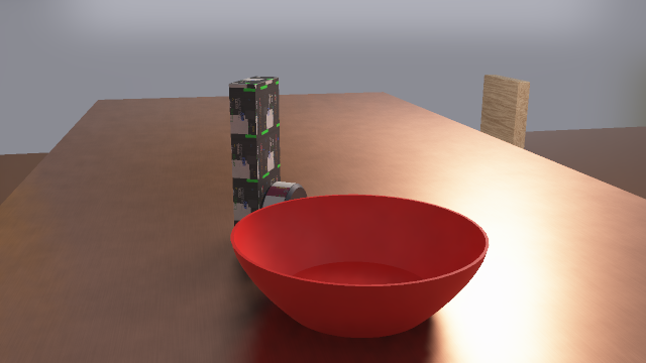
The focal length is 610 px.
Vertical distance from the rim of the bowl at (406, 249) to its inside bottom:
6.8 cm
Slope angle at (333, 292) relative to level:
73 deg
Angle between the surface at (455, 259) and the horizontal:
55 deg
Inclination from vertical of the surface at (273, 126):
0 deg
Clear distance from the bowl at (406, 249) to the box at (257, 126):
4.7 cm
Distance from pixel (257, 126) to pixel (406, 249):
22.7 cm
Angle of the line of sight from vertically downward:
74 deg
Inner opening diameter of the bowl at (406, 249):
25.0 cm
